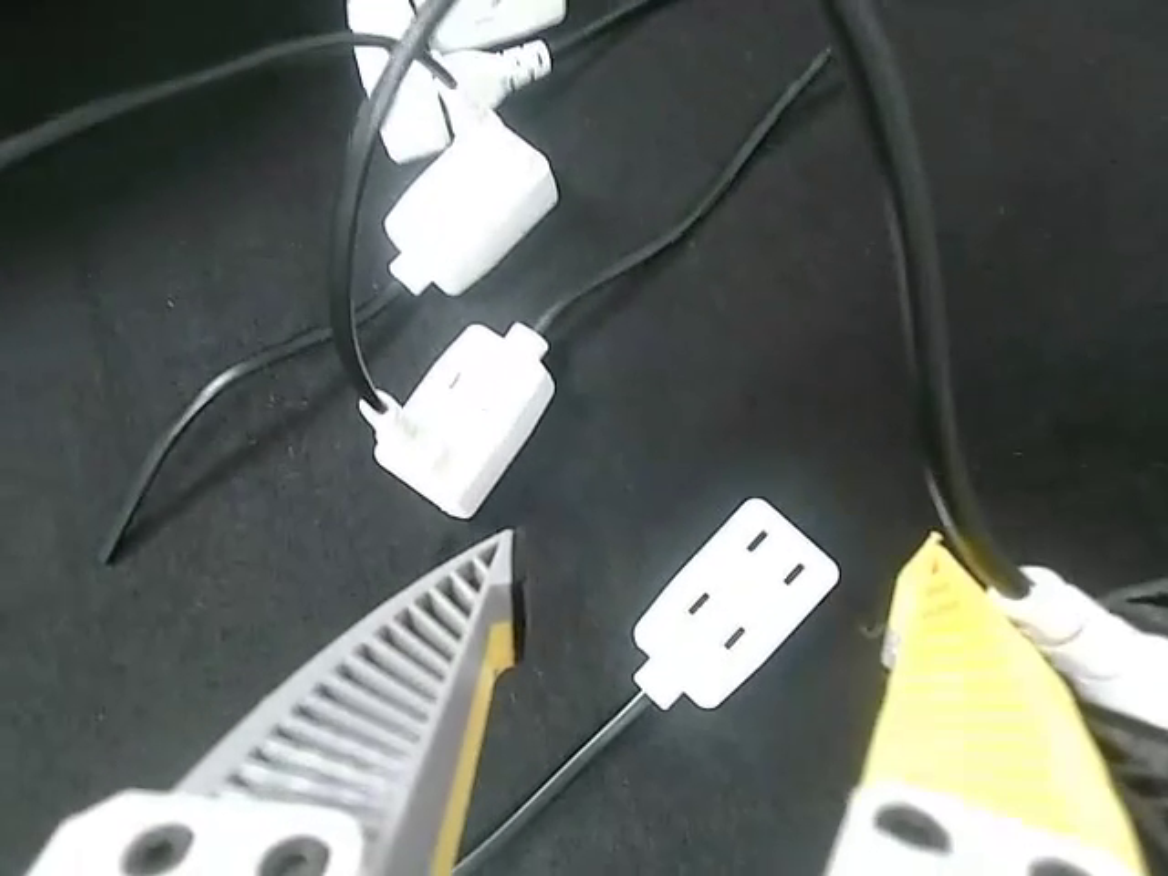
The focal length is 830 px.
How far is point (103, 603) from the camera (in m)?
0.247
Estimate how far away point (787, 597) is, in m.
0.211
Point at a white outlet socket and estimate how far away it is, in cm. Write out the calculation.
Pixel: (734, 577)
Endpoints: (648, 695), (800, 533)
Span in the image = sqrt((800 - 648)**2 + (695 - 533)**2) = 222 px
Physical span ~ 5.7 cm
Depth = focal length * physical span / span in the image = 830 * 5.7 / 222 = 21.3 cm
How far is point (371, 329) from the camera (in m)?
0.261
